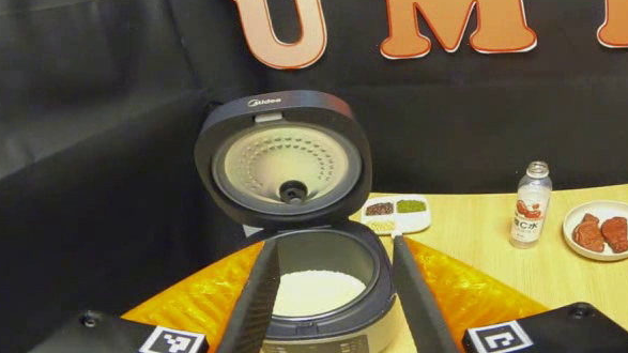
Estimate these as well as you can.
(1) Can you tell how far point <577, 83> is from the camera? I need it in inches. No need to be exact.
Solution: Approximately 22 in
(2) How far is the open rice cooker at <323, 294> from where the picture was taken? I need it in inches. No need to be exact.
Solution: Approximately 20 in
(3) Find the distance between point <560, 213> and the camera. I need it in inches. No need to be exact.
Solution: Approximately 24 in
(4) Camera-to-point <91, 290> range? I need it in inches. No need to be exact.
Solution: Approximately 30 in
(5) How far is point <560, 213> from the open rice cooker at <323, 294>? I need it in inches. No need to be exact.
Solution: Approximately 21 in
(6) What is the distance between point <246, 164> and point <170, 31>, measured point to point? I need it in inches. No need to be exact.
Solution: Approximately 32 in
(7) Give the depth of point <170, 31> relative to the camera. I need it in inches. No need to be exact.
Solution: Approximately 39 in
